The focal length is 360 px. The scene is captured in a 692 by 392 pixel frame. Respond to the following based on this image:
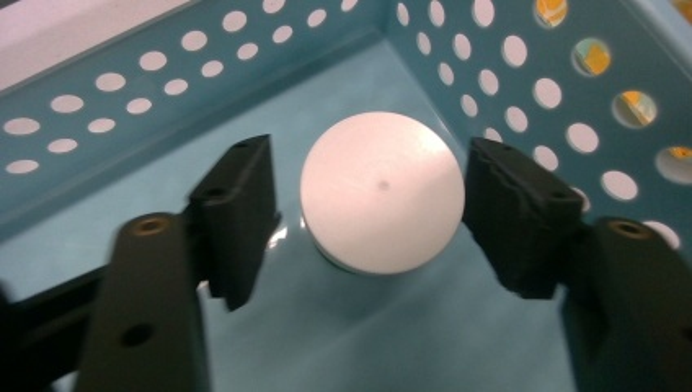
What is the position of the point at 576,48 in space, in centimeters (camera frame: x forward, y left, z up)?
(8.3, -5.5, 3.5)

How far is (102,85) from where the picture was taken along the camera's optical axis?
11.2 centimetres

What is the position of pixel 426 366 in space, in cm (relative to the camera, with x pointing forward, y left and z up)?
(12.8, -2.9, -6.2)

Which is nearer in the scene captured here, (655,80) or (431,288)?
(655,80)

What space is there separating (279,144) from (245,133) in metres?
0.016

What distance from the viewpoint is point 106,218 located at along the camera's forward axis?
0.140 metres

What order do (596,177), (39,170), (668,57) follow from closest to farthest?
(668,57), (596,177), (39,170)

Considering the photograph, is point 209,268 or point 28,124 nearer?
point 209,268

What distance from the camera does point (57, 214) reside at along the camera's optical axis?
0.140 meters

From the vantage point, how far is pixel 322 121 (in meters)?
0.148

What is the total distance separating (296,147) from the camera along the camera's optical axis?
5.73 inches

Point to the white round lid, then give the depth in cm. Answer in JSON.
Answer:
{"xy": [381, 201], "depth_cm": 8.5}

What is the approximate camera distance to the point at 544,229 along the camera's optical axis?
68 mm

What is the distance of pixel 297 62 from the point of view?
0.152 metres

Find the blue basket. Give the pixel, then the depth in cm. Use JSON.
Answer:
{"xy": [164, 90], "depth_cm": 12.7}

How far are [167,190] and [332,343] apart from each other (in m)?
0.088

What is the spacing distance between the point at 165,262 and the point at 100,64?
0.082m

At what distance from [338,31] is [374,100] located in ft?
0.106

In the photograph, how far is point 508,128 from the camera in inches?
4.62
